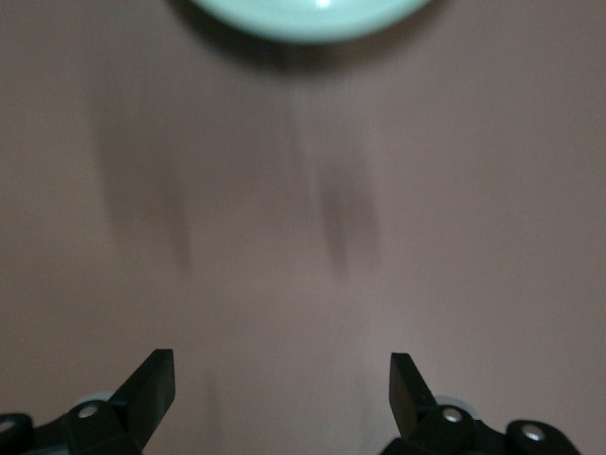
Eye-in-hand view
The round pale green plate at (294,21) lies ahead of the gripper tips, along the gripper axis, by 1.8 in.
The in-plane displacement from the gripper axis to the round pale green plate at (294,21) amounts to 0.2 in right and 6.8 in up.
